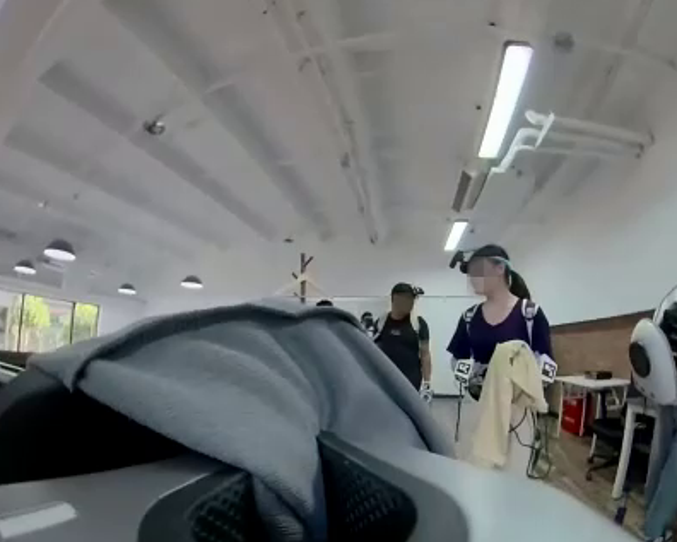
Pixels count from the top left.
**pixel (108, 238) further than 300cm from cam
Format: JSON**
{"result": true}

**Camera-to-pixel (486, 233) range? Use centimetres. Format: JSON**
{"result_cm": 470}

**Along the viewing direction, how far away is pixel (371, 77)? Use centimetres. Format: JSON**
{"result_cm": 225}

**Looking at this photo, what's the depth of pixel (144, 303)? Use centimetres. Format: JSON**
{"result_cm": 668}

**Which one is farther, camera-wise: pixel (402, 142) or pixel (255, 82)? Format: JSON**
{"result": "pixel (402, 142)"}

